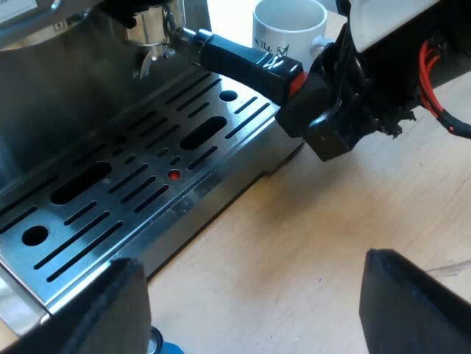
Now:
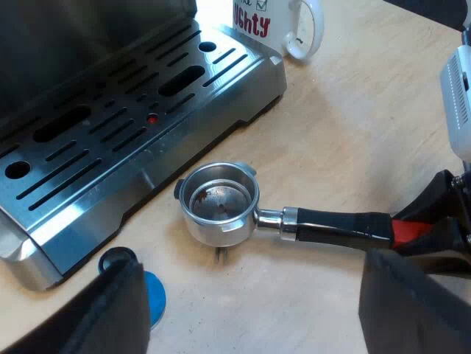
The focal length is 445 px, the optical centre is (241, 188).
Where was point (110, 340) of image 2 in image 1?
on the gripper
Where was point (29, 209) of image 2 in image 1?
[47, 280]
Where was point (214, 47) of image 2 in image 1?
[235, 96]
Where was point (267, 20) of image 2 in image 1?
hidden
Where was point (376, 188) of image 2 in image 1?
[410, 242]
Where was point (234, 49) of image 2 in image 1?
[256, 98]
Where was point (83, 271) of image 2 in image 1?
hidden
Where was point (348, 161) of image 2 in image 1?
[378, 212]
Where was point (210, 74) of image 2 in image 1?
[233, 125]
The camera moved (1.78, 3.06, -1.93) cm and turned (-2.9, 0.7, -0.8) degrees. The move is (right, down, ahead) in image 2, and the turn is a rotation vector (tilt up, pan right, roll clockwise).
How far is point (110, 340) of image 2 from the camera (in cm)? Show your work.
In image 1: it moves with the camera, so can't triangulate
Depth ≈ 9.1 cm
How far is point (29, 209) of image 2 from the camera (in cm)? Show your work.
In image 1: (47, 280)
Lens distortion: small
With the camera's turn undone = (47, 280) rotated by (2.9, -0.7, 0.8) degrees = (41, 254)
Disparity in y = 254 − 209 = 45 px
Pixels from centre = 254 − 188 = 66 px
Depth = (focal length × move down − pixels from centre × move ahead) / disparity = (445 × 3.06 − 66 × (-1.93)) / 45 = (1361.7 − (-127.38)) / 45 = 1489.08 / 45 = 33.1 cm
